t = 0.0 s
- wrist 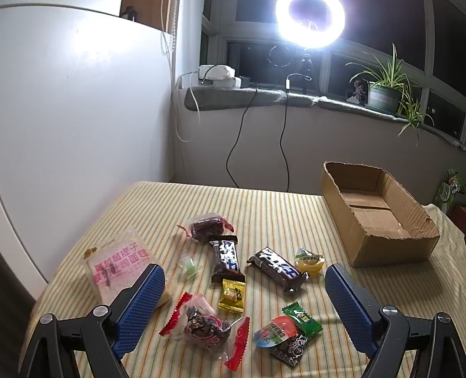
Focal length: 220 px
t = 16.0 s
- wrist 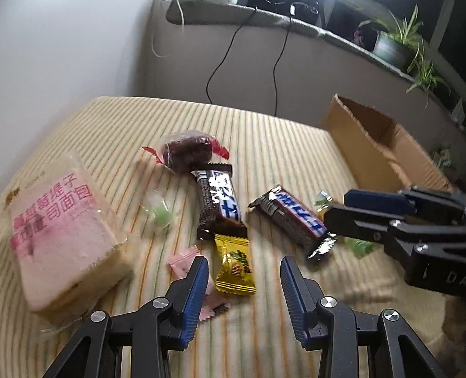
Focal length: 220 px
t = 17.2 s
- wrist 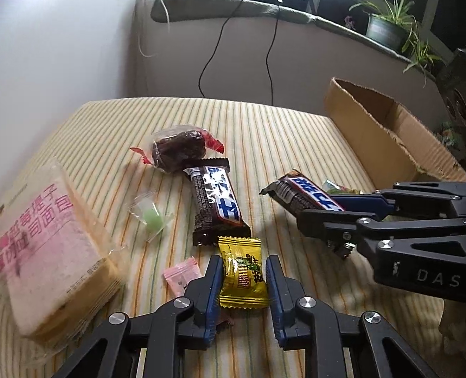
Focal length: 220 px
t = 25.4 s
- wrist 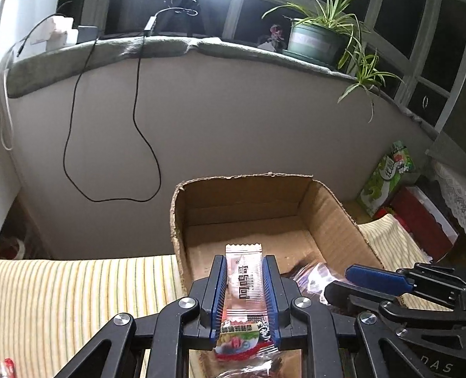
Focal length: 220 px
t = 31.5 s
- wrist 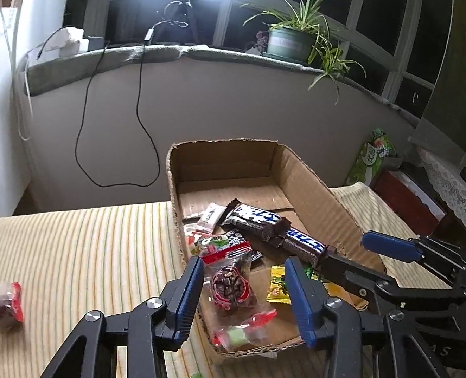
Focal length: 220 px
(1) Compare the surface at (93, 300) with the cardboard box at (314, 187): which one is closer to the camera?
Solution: The surface at (93, 300).
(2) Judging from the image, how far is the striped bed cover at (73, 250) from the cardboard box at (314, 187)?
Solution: 11.9 inches.
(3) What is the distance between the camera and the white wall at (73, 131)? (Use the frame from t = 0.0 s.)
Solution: 11.1 inches.
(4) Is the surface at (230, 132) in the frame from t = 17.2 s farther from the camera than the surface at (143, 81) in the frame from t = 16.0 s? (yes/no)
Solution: No.
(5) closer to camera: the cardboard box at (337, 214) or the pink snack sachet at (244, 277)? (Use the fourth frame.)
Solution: The pink snack sachet.
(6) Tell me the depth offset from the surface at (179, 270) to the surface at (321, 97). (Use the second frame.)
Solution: 18.2 inches.
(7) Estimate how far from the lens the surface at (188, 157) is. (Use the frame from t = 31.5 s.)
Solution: 11.7 inches.
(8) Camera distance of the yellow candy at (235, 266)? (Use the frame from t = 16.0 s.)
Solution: 5.2 inches.
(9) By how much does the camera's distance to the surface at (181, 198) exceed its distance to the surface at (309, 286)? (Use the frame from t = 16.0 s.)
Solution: 3.9 inches.
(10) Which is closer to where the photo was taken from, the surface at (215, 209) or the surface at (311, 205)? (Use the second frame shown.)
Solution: The surface at (215, 209).
